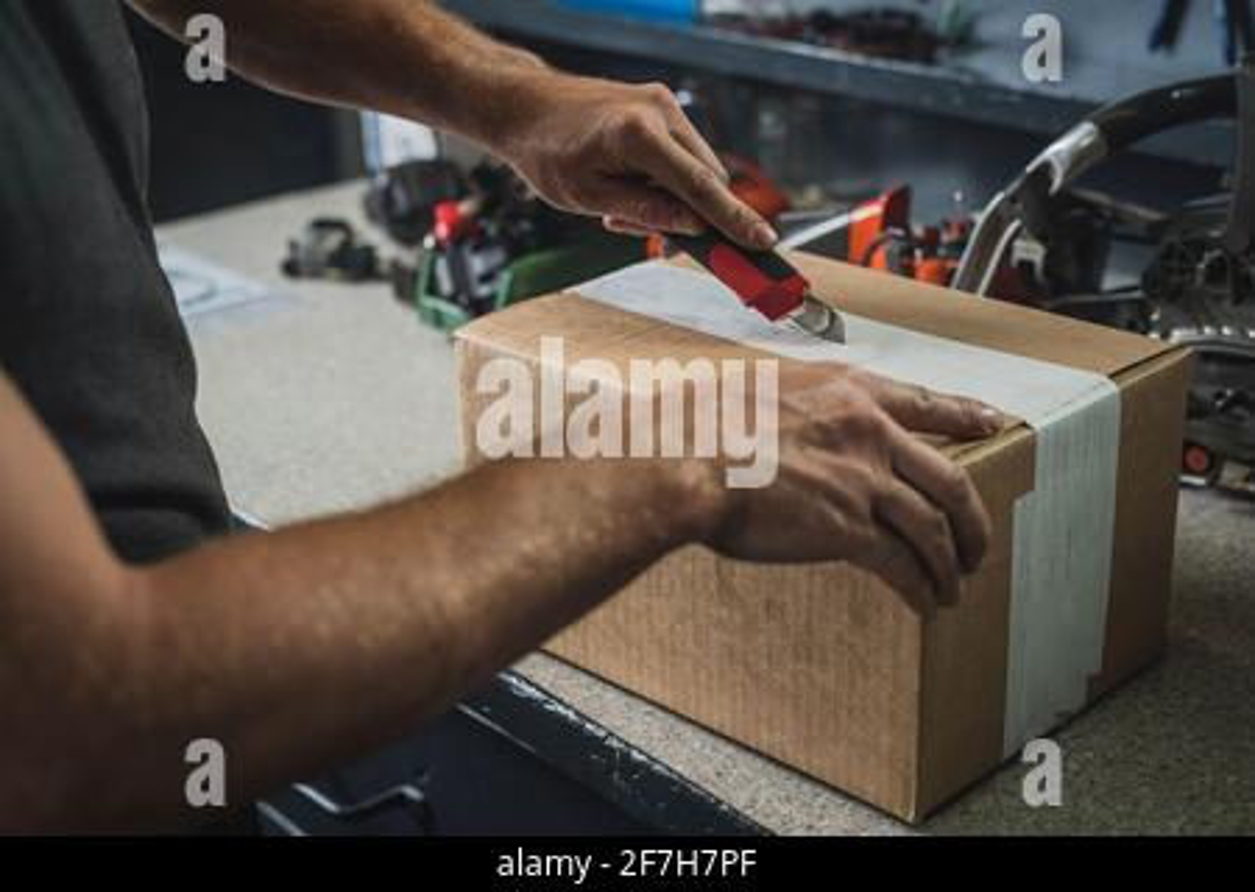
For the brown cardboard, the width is 0.3 m.
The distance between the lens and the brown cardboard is 1.5 m.
